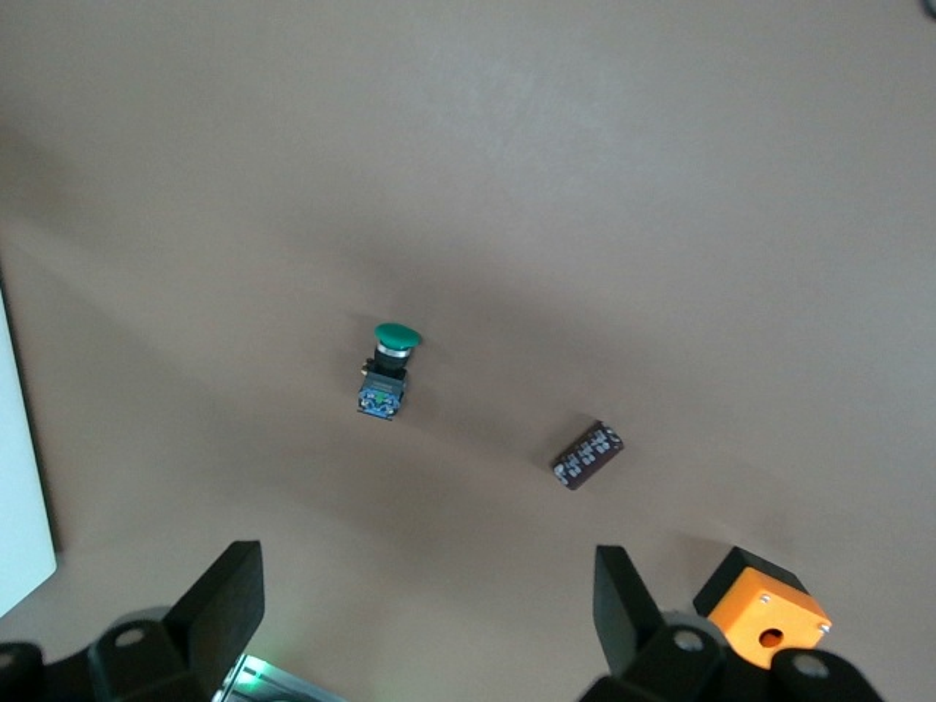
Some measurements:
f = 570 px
Q1. If the image is given a quarter turn counterclockwise, would the green cap located at column 398, row 337 end up below or above the small dark block located at column 600, row 445?
A1. below

Q2. A point one quarter of the way from the small dark block located at column 600, row 445 toward the green cap located at column 398, row 337 lies on which side of the small dark block located at column 600, row 445, right or left?
A2. left

Q3. Tearing strips off a print of this image starting at its bottom, which of the small dark block located at column 600, row 445 or the green cap located at column 398, row 337 is torn away first?
A3. the small dark block

